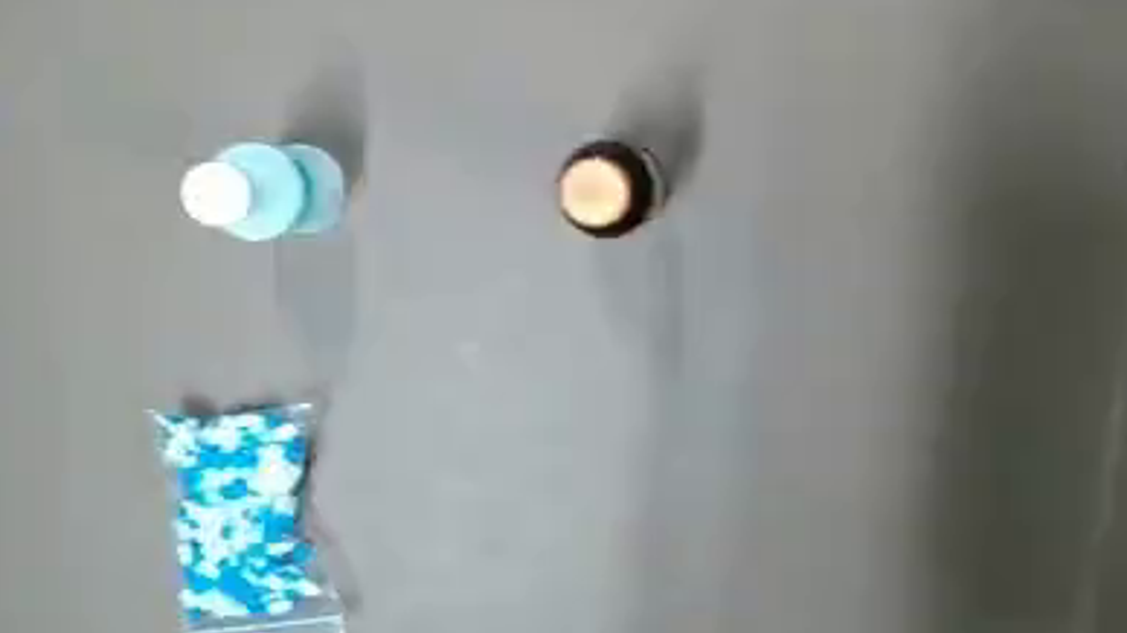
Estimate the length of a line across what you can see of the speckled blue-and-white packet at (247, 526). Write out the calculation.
True size ≈ 7.3 cm
Edges: (174, 537), (301, 519)
Size in the image = √((301 − 174)² + (537 − 519)²) = 128 px
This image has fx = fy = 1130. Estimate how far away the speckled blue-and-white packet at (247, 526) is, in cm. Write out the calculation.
Distance from the camera = focal length × true size / size in the image = 1130 × 7.3 / 128 = 64.4 cm
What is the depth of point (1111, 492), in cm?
58.0
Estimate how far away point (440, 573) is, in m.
0.617
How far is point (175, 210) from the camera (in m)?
0.604
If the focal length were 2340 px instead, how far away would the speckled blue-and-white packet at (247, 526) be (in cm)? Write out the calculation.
Distance from the camera = focal length × true size / size in the image = 2340 × 7.3 / 128 = 133.5 cm
